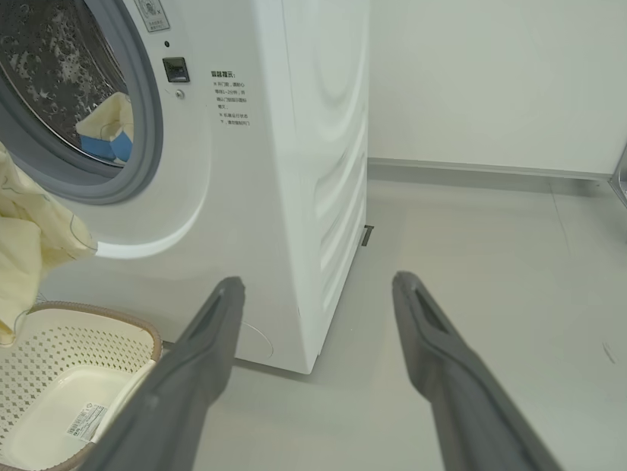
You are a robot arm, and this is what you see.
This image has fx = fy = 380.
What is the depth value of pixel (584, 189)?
95.5cm, roughly.
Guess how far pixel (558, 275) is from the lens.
Its depth is about 73.9cm.
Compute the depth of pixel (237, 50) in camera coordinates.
That's 30.6cm.
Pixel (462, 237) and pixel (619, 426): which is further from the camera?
Pixel (462, 237) is further away.
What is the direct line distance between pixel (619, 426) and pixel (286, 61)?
About 65.4cm, straight-line.
